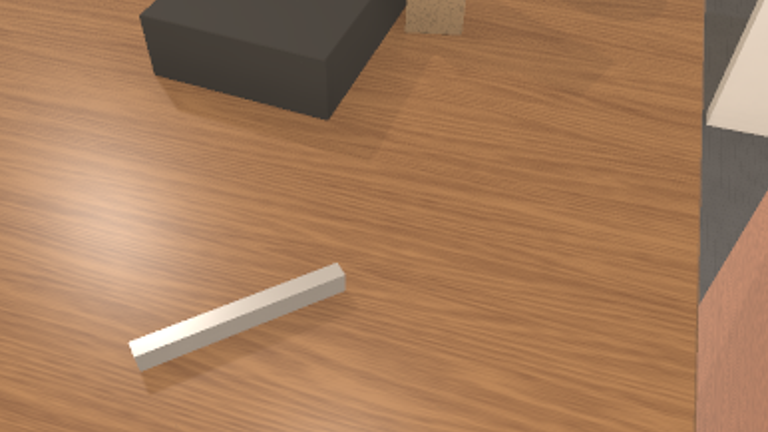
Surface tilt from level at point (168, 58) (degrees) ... 90
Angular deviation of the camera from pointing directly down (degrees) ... 44
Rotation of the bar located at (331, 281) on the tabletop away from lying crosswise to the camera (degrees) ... 28
